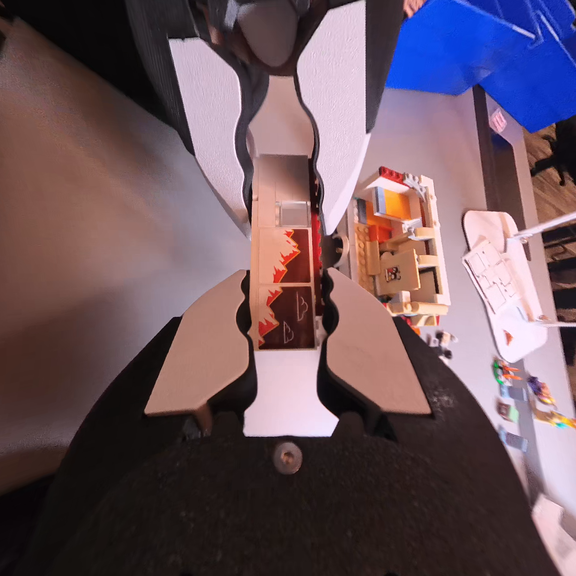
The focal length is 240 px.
### closer one? point (482,232) / point (197,421)
point (197,421)

### closer one? point (574,34) / point (172,413)
point (172,413)

### closer one? point (185,389) / point (563,506)
point (185,389)

### depth of point (405,212)
Measure in millimeters.
approximately 221 millimeters

### How far apart, point to point, are point (482,232) and point (574,34) in millimeters?
approximately 582 millimeters

### How far apart are point (185,389) and point (405,212) in real space, point to point in millimeters?
approximately 228 millimeters

